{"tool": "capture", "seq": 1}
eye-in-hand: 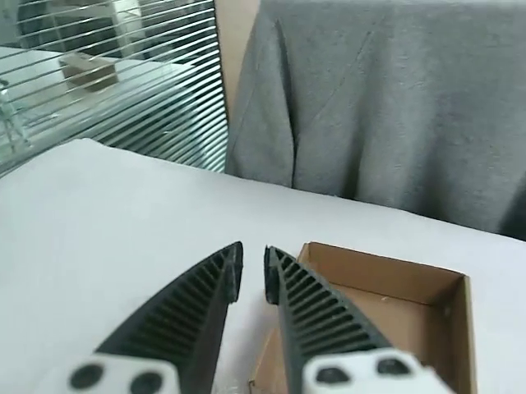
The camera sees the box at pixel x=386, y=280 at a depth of 38 centimetres.
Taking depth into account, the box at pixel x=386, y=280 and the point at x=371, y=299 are 3 centimetres apart.
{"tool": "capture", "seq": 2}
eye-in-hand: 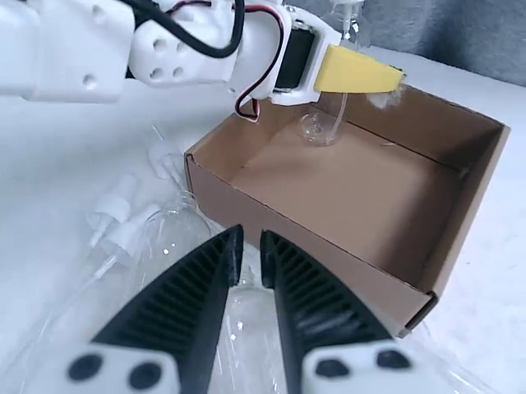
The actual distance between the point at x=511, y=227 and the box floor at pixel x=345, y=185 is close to 13 centimetres.
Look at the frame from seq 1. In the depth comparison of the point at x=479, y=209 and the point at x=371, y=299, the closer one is the point at x=371, y=299.
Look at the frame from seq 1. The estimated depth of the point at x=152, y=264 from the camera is 44 centimetres.
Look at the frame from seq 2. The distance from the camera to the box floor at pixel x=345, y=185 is 30 centimetres.
